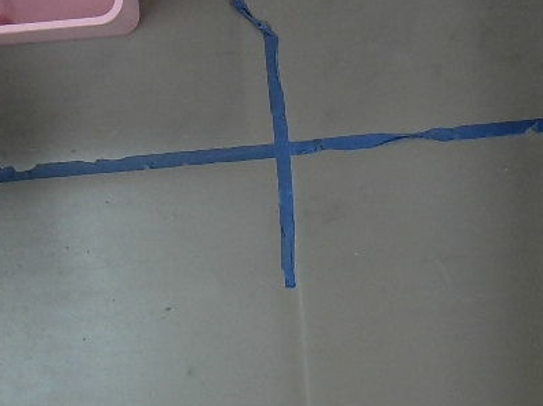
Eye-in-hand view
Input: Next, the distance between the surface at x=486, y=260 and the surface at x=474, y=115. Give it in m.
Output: 0.107
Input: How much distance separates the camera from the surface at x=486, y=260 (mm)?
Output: 469
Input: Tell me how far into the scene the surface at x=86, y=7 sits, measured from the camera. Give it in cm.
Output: 44.0
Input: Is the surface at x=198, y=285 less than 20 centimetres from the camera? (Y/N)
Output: N
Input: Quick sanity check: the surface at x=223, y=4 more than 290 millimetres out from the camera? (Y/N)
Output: Y
